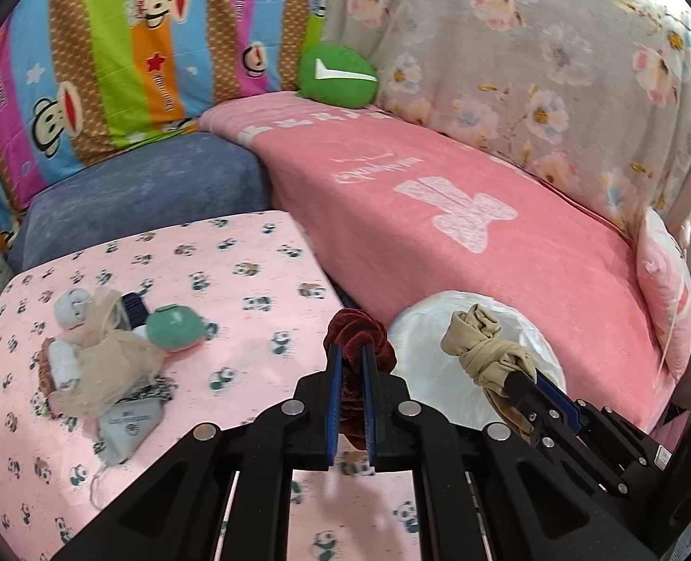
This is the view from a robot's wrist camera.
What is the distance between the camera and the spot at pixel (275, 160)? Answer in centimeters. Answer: 66.2
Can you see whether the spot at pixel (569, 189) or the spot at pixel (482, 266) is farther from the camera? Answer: spot at pixel (569, 189)
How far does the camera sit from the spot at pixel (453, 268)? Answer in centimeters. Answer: 43.1
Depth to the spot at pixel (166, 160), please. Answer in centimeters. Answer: 67.0
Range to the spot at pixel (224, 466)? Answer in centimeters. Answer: 6.2
